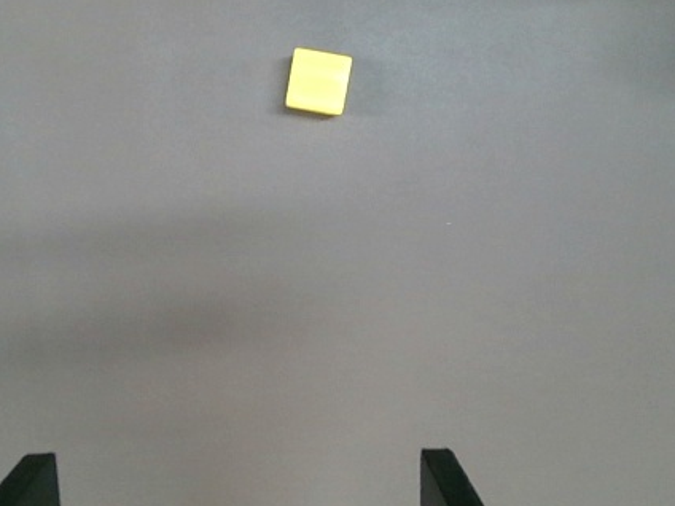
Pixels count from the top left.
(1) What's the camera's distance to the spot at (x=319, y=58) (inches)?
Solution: The camera is 20.3 inches from the spot at (x=319, y=58).
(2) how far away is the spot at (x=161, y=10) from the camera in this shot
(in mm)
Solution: Close to 537 millimeters.
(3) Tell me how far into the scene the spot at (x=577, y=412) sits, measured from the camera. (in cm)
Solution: Approximately 64.7 centimeters.
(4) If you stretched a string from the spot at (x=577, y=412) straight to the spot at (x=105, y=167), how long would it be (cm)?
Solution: About 52.5 centimeters apart.
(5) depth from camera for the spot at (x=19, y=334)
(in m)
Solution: The depth is 0.588 meters.
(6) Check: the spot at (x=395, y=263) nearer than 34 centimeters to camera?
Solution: Nope.
